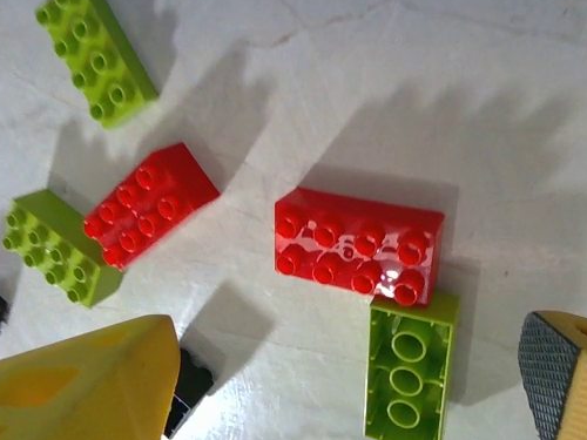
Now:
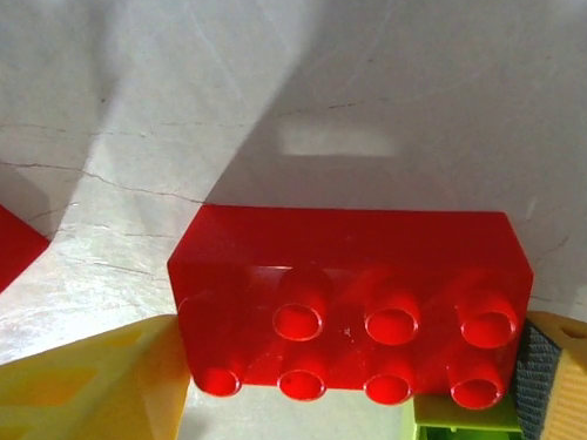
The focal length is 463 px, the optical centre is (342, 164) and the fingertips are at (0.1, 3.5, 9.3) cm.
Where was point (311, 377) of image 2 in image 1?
[328, 271]
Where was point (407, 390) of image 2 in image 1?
[372, 287]
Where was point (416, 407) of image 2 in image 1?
[371, 300]
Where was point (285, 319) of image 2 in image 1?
[321, 236]
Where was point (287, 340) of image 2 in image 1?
[319, 249]
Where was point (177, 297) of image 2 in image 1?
[276, 218]
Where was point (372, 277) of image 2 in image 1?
[361, 223]
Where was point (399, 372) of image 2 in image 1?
[368, 275]
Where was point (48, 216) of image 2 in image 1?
[222, 181]
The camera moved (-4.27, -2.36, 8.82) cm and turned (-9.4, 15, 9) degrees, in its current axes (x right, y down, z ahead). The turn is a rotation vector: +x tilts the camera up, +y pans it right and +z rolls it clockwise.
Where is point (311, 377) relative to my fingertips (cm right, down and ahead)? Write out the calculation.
Same point in image 1: (328, 271)
Lens distortion: small
Corrected for the turn = (328, 271) rotated by (9.4, -15, -9) degrees = (217, 206)
Disparity in y = 206 − 377 = -171 px
Pixels from centre = 206 − 164 = 42 px
Depth = (focal length × move down − pixels from centre × move ahead) ÷ disparity = (463 × (-2.36) − 42 × 8.82) ÷ (-171) = (-1092.68 − 370.44) ÷ (-171) = -1463.12 ÷ (-171) = 8.6 cm
Right of the camera = (x − centre x) × depth ÷ focal length = (311 − 342) × 8.6 ÷ 463 = -0.6 cm
Down from the camera = (y − centre y) × depth ÷ focal length = (377 − 164) × 8.6 ÷ 463 = 4.0 cm
From the fingertips = (right, down, depth) − fingertips = (-0.6, 4.0, 8.6) − (0.1, 3.5, 9.3) = (-0.7, 0.5, -0.7) cm
Between the fingers? yes
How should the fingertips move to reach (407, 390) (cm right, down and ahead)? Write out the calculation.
Same point in image 1: (372, 287)
Lens distortion: small
Corrected for the turn = (372, 287) rotated by (9.4, -15, -9) degrees = (264, 213)
Disparity in y = 213 − 390 = -177 px
Pixels from centre = 213 − 164 = 49 px
Depth = (focal length × move down − pixels from centre × move ahead) ÷ disparity = (463 × (-2.36) − 49 × 8.82) ÷ (-177) = (-1092.68 − 432.18) ÷ (-177) = -1524.86 ÷ (-177) = 8.6 cm
Right of the camera = (x − centre x) × depth ÷ focal length = (407 − 342) × 8.6 ÷ 463 = 1.2 cm
Down from the camera = (y − centre y) × depth ÷ focal length = (390 − 164) × 8.6 ÷ 463 = 4.2 cm
From the fingertips = (right, down, depth) − fingertips = (1.2, 4.2, 8.6) − (0.1, 3.5, 9.3) = (1.1, 0.7, -0.7) cm
Between the fingers? yes
